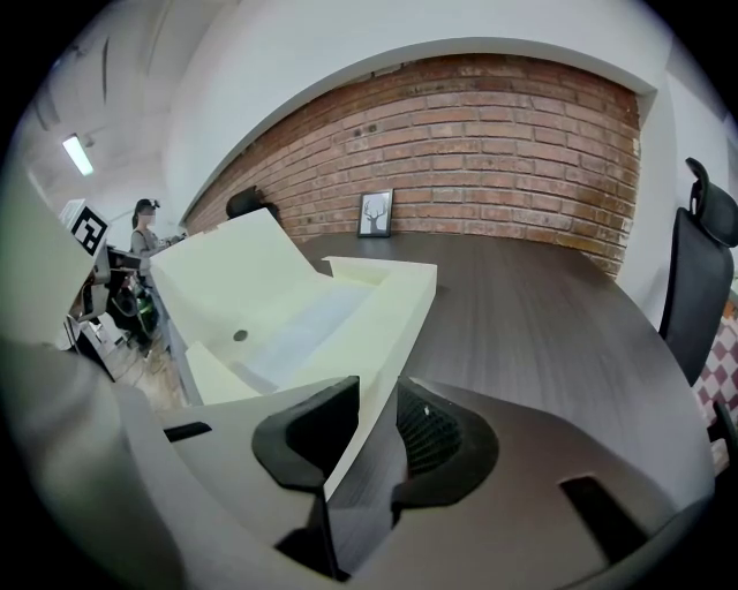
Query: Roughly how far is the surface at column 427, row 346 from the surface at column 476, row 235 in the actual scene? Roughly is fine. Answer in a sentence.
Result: That's roughly 22 in.
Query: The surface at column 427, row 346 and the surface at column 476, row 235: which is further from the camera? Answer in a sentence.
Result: The surface at column 476, row 235 sits farther back.
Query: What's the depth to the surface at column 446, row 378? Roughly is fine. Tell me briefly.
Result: Roughly 6 in from the viewpoint.
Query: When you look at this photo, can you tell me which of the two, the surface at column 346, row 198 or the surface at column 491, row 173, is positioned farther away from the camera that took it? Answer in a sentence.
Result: The surface at column 346, row 198 is further away.
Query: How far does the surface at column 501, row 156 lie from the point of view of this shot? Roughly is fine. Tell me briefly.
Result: 16 in or so.
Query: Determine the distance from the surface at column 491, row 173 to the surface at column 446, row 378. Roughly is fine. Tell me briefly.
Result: Roughly 26 in.
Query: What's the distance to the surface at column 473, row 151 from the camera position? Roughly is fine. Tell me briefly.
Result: 17 in from the camera.
